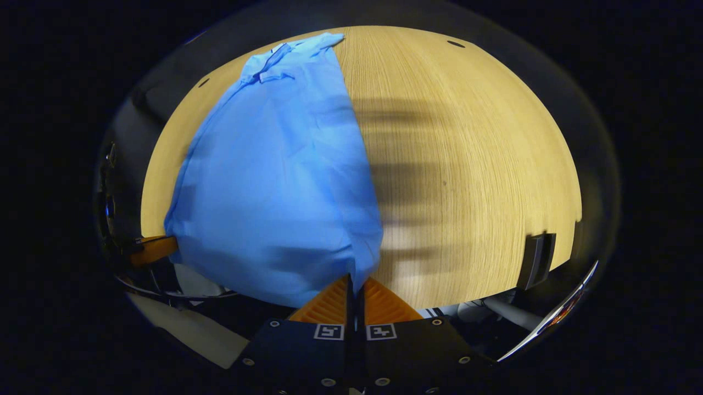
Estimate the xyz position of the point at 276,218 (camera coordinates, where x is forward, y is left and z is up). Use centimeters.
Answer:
(16.0, 7.4, -1.8)

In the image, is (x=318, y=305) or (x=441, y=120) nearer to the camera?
(x=318, y=305)

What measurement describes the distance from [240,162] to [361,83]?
18.8 centimetres

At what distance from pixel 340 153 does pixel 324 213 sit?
0.06 m

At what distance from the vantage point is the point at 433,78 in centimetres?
16.9

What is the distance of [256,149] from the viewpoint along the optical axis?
0.583 feet

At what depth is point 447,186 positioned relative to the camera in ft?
0.48

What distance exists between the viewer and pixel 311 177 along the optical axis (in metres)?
0.16

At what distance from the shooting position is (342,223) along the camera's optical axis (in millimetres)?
152

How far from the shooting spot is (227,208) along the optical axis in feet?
0.55

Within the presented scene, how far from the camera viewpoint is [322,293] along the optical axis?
0.356ft

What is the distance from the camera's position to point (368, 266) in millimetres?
135

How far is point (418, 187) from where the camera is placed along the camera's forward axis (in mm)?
149

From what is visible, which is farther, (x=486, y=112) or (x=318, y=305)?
(x=486, y=112)

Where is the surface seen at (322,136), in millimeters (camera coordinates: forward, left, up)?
(164, 30, 75)

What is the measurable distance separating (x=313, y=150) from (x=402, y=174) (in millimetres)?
90

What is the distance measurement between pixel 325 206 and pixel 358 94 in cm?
15.6

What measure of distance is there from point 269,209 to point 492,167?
23.8 centimetres

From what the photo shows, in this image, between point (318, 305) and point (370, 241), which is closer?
point (318, 305)

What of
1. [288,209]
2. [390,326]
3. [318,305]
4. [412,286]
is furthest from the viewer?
[288,209]

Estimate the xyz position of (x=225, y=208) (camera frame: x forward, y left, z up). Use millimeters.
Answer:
(168, 150, -8)

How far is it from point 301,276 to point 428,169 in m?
0.16

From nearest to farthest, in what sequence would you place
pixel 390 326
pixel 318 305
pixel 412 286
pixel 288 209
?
pixel 390 326 < pixel 318 305 < pixel 412 286 < pixel 288 209
